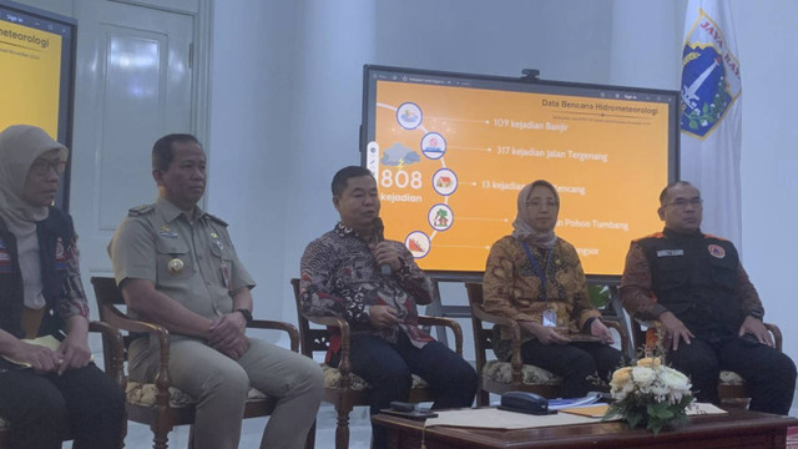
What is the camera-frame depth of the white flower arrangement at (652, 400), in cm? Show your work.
Edges: (610, 395), (693, 395)
Real size parallel to the image plane: about 23.5 cm
Size in the image = 693 - 610 = 83 px
Focal length: about 920 px
Distance from the camera = focal length * real size / size in the image = 920 * 23.5 / 83 = 260.5 cm
